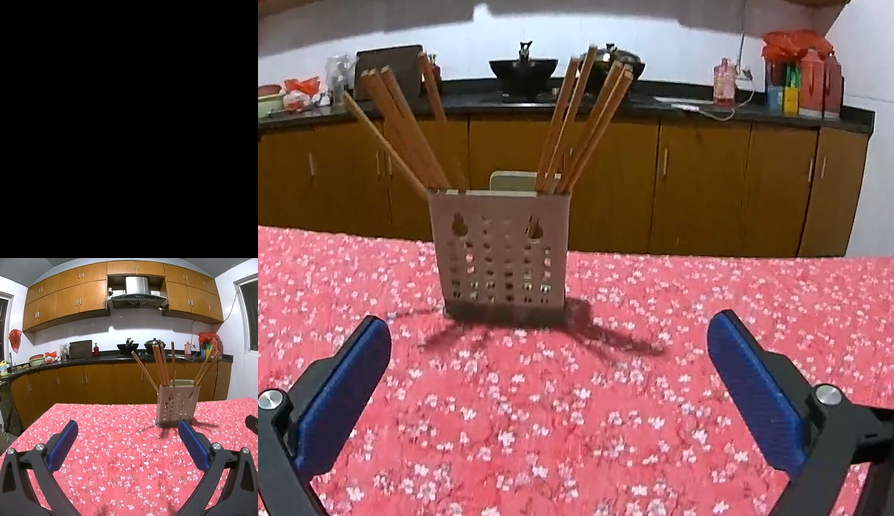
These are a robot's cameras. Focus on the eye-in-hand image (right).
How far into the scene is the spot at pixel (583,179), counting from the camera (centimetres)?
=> It's 153.0 cm away.
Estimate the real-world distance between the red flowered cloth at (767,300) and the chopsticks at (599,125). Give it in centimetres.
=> The distance is about 32.6 cm.
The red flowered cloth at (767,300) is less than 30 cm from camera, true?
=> no
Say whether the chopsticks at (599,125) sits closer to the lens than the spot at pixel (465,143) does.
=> yes
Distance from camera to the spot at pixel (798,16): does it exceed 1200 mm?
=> yes
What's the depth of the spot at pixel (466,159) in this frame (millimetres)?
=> Maybe 1472 mm.
